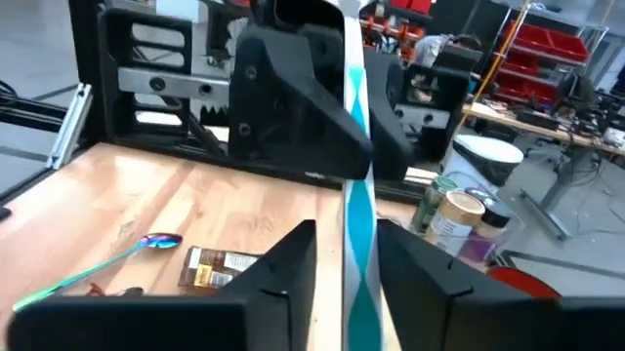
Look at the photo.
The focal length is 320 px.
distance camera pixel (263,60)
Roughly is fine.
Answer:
0.13 meters
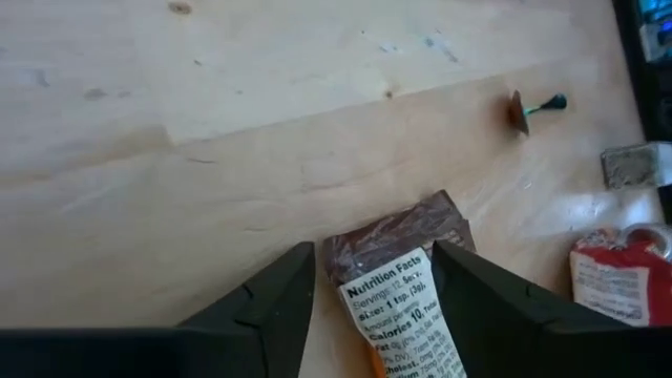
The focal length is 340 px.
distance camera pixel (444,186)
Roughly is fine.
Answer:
0.15 meters
